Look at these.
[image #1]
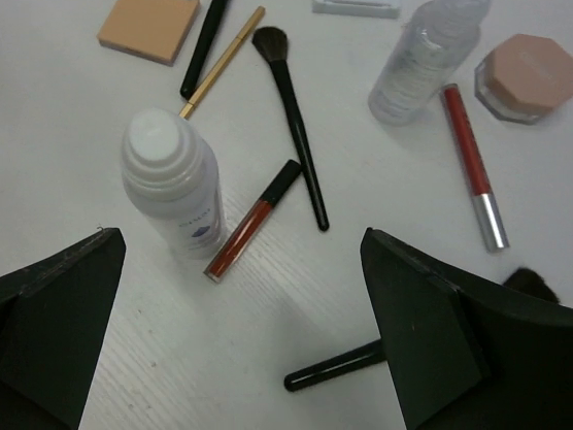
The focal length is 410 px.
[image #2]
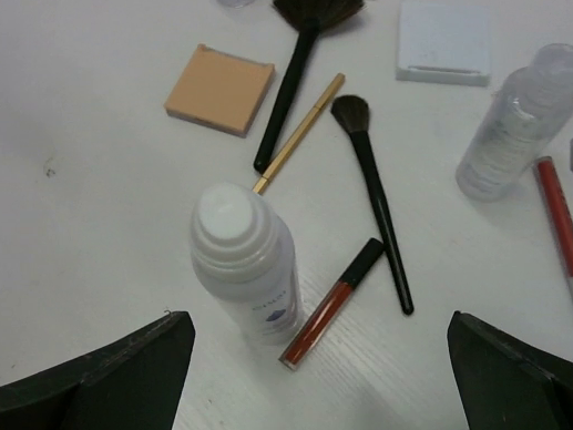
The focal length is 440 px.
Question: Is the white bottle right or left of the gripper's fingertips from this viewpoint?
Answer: Right

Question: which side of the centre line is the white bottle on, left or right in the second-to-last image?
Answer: Right

